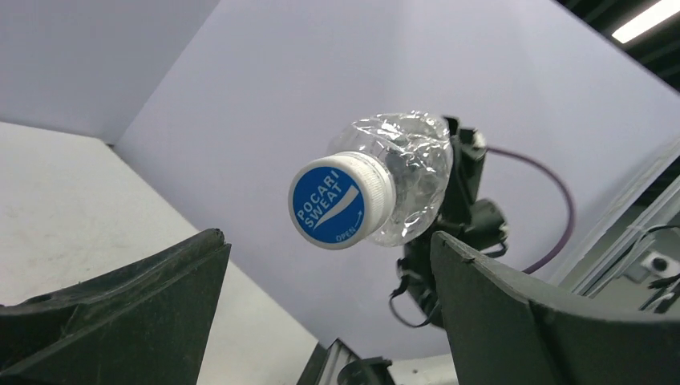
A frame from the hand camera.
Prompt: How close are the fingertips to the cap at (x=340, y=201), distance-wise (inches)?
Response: 1.9

